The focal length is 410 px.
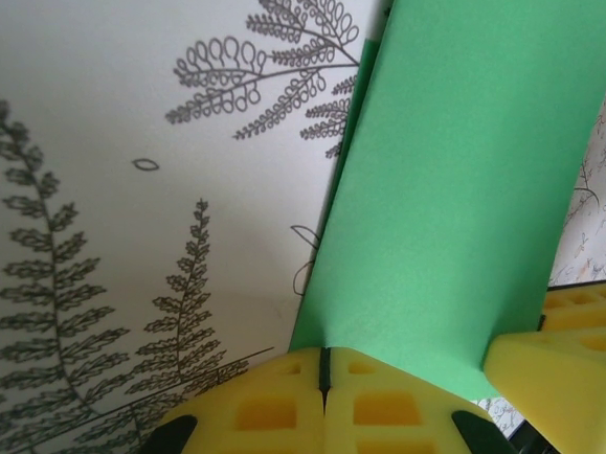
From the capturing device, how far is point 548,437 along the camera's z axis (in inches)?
4.43

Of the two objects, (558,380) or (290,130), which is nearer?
(290,130)

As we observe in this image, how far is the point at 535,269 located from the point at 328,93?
0.103m

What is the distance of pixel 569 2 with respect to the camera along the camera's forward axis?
0.315 feet

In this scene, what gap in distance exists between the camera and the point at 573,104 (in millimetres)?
113

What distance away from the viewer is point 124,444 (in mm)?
68

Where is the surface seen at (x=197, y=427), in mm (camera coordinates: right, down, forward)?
(-16, 30, 62)

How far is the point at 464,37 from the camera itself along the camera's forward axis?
0.260ft

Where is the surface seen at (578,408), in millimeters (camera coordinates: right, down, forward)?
(73, 48, 106)

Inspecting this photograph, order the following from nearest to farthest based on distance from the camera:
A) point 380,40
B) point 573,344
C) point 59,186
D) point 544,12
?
point 59,186 < point 380,40 < point 544,12 < point 573,344

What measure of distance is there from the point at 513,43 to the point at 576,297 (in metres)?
0.104

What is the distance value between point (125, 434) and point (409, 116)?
76mm

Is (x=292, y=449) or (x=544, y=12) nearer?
(x=292, y=449)

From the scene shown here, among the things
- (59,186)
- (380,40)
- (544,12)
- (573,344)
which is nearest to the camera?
(59,186)

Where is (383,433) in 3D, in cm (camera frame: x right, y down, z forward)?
(1.2, 3.0, 5.8)

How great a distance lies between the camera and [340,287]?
0.087 m

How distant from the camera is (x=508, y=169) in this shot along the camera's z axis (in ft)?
0.349

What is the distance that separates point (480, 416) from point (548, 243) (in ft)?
0.297

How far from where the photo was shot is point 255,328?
7.8cm

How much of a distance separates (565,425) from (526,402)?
11mm

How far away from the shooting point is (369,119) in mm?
74

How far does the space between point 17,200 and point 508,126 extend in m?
0.101

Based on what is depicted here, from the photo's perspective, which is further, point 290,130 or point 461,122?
point 461,122
